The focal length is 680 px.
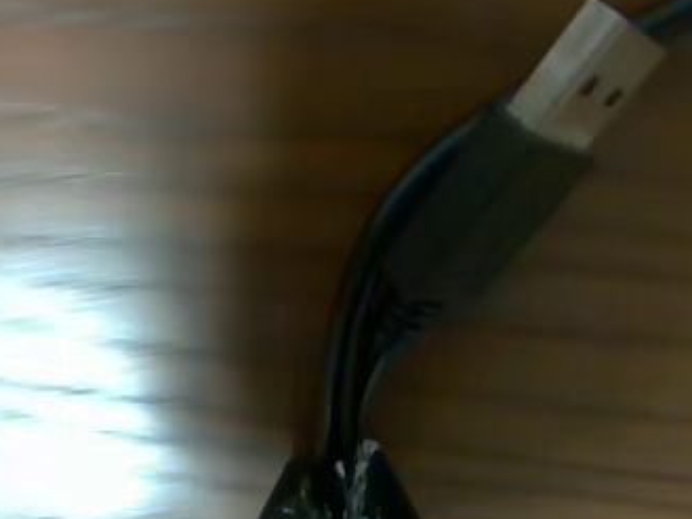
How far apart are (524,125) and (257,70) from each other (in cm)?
3.1

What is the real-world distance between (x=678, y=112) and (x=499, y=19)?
0.96 inches

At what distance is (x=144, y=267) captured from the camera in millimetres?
85

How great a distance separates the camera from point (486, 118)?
79 mm

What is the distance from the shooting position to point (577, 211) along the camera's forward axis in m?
0.086

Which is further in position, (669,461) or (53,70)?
(669,461)

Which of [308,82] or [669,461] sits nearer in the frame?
[308,82]

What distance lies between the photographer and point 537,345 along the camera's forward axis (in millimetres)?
92

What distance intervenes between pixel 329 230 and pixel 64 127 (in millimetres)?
34

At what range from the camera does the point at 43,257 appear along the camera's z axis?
0.274ft

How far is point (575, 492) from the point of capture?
101mm

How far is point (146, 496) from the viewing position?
0.314ft

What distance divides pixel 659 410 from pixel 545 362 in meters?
0.019

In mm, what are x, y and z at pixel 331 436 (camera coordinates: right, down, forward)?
(-2, 24, 91)

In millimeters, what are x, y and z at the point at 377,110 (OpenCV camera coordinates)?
(4, -17, 80)

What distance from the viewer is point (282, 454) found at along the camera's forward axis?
0.095 metres

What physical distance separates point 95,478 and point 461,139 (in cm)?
6.8

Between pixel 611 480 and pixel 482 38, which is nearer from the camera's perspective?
pixel 482 38

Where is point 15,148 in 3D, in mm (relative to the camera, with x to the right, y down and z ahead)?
(-39, -13, 79)

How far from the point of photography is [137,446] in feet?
0.305
